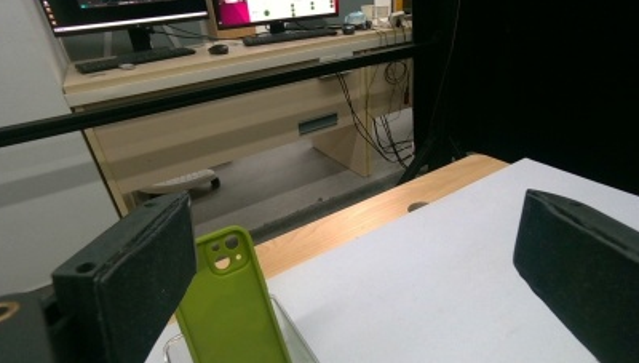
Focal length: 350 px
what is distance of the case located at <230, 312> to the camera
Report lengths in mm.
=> 299
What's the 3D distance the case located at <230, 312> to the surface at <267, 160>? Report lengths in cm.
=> 198.3
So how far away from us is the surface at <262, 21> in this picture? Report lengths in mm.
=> 1678
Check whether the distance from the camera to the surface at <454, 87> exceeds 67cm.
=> Yes
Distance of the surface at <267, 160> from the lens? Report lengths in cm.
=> 225.0
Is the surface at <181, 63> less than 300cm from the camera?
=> Yes
